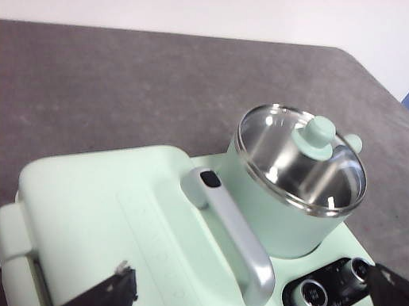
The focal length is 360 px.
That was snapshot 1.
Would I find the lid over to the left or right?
right
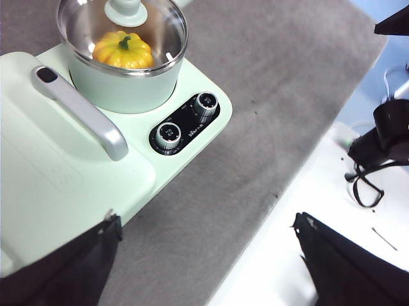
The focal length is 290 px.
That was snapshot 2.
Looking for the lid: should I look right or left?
left
